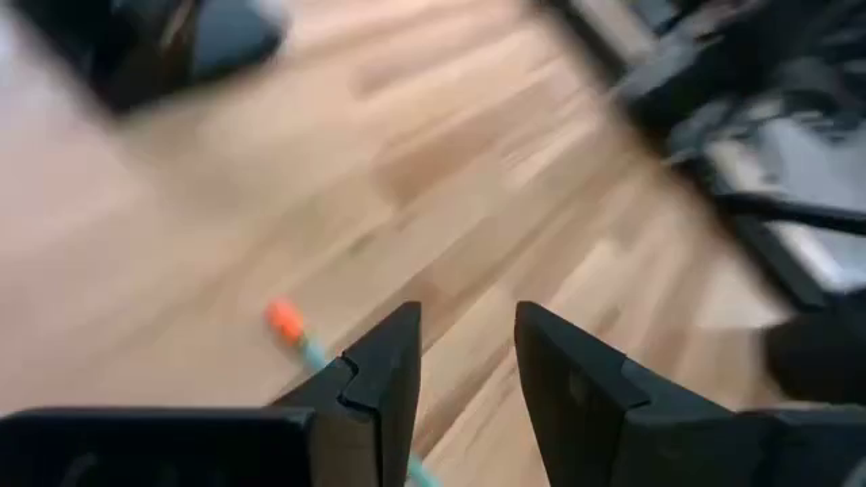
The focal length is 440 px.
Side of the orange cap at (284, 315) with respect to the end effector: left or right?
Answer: left
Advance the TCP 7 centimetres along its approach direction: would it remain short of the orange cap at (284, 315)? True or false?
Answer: true
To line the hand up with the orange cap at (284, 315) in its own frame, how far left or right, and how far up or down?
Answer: 10.1 centimetres to the left, 7.3 centimetres down
